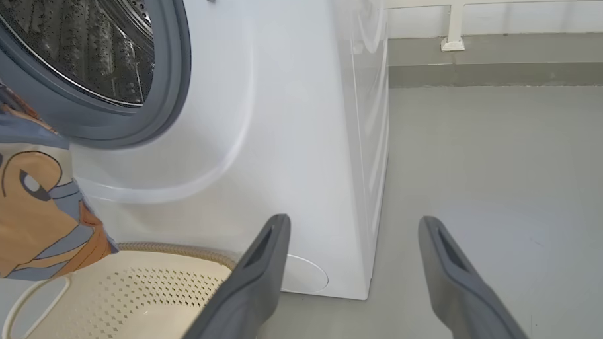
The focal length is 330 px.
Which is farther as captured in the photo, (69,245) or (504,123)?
(504,123)

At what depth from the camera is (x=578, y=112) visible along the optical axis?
0.697 metres

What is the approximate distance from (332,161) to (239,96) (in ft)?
0.338

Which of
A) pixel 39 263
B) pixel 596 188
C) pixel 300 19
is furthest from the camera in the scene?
pixel 596 188

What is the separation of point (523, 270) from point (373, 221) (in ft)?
0.808

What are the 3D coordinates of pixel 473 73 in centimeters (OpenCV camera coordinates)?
(48.2, -27.1, 84.7)

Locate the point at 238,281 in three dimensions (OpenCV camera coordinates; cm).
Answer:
(-1.4, 2.5, 7.5)

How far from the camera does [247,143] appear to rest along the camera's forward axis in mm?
315

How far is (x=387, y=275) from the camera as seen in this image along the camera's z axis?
19.91 inches

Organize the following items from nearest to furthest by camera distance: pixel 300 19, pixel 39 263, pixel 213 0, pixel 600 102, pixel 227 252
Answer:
pixel 300 19 < pixel 213 0 < pixel 39 263 < pixel 227 252 < pixel 600 102

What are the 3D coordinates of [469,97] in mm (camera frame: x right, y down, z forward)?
(466, -200, 841)

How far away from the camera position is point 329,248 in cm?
39.8

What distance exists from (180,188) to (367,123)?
0.234 m

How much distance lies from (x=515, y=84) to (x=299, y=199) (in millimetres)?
815

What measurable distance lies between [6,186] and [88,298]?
30.1 centimetres

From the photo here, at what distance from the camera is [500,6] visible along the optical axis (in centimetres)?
87.4

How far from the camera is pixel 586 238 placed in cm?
46.5

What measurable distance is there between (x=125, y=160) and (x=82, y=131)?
57mm

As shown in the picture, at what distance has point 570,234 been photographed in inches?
18.85

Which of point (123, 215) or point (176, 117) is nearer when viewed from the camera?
point (176, 117)

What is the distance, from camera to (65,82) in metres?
0.459

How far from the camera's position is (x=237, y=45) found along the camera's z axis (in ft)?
0.890

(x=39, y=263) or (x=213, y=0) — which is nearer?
(x=213, y=0)
